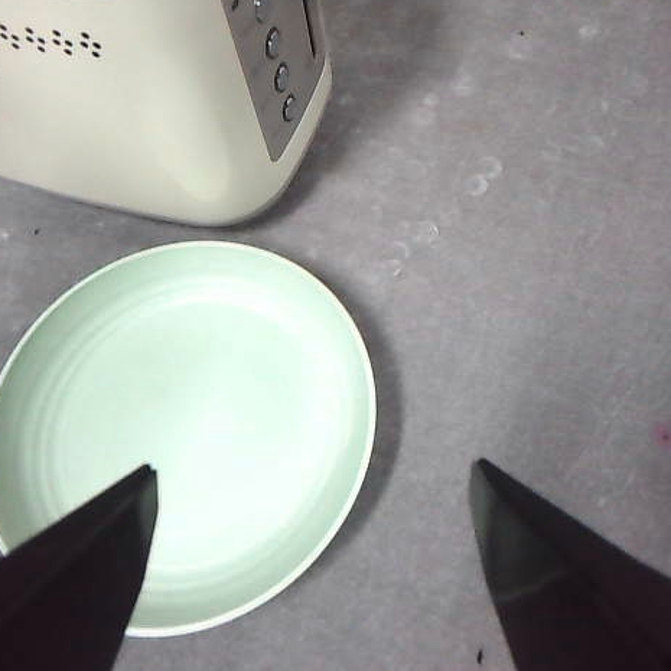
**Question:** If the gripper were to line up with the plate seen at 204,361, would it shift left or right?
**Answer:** left

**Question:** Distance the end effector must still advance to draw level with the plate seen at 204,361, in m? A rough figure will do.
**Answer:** 0.22 m

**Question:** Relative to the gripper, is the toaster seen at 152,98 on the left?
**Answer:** yes

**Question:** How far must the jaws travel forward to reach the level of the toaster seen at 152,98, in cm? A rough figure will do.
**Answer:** 20 cm

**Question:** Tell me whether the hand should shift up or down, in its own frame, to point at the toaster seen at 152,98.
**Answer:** up

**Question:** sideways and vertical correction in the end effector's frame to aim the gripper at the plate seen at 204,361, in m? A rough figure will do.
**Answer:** left: 0.06 m, down: 0.08 m

